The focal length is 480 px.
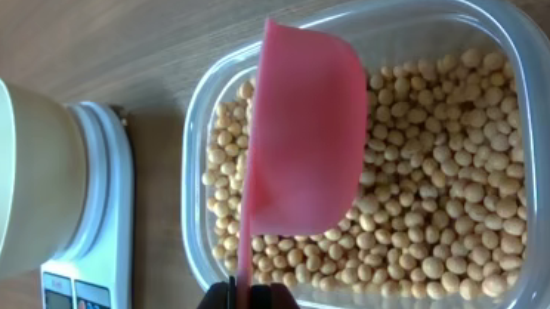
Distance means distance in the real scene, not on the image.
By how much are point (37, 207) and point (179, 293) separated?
119 millimetres

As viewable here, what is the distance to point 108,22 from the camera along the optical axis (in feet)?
1.528

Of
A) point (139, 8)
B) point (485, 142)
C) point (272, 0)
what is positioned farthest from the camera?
point (139, 8)

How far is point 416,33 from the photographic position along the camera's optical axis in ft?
0.566

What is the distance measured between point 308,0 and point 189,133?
11.4 centimetres

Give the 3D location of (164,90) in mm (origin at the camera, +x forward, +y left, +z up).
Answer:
(385, 90, 52)

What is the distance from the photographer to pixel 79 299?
0.417 m

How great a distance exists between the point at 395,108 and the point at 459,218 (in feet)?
0.160

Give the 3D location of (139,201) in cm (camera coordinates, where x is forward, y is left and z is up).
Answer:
(39.6, 11.3, -3.9)

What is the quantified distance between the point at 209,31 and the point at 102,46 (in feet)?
0.572

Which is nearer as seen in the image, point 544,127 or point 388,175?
point 544,127

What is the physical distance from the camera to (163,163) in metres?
0.376

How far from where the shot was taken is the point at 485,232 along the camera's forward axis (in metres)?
0.172

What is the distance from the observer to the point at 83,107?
1.353ft

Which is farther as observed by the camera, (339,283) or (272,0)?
(272,0)

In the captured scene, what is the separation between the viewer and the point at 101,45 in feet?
1.550

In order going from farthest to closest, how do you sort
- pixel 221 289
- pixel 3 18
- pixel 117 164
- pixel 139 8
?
pixel 3 18 → pixel 139 8 → pixel 117 164 → pixel 221 289

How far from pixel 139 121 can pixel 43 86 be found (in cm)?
24.7

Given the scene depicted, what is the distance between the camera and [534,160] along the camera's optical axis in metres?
0.129

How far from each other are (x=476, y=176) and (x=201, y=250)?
4.80 inches

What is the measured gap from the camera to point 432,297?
0.178 meters

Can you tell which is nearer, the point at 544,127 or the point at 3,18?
the point at 544,127

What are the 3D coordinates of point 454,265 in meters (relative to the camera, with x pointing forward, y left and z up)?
(0.176, -0.064, -0.039)
